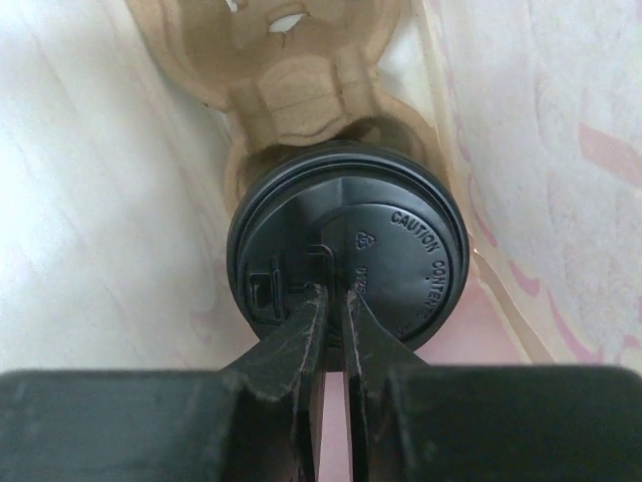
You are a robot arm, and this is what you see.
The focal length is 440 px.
1. Is it more than 6 in from the camera to point (371, 347)?
Options: Yes | No
No
2. What's the distance to point (421, 448) from the camera position?
Options: 0.3 in | 0.6 in | 0.1 in | 1.2 in
1.2 in
3. How far is point (349, 309) from point (371, 347)?
1.2 in
